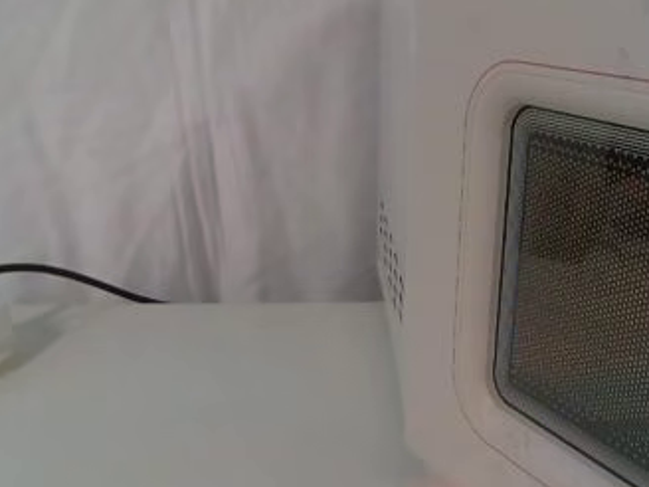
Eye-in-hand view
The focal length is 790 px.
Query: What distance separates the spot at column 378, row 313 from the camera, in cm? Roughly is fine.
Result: 62cm.
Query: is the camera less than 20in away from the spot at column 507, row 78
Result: Yes.
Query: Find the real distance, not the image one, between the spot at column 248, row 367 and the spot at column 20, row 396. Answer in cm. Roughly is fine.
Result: 14cm.
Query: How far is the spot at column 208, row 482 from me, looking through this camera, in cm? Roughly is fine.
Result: 41cm.
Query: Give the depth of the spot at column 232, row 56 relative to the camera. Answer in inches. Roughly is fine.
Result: 26in.
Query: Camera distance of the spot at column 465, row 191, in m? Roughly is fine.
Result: 0.33m.
